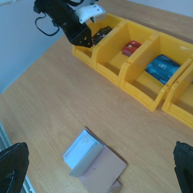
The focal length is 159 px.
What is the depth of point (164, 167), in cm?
34.4
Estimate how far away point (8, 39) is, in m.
0.638
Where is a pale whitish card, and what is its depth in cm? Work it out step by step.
Pixel: (81, 149)
Edges: (70, 167), (94, 138)
Span in pixels = √((94 - 70)² + (167 - 138)²) = 38 px
Actual span ≈ 9.4 cm
Distance from the camera = focal length · actual span / span in pixels = 159 · 9.4 / 38 = 39.3 cm
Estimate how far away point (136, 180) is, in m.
0.350
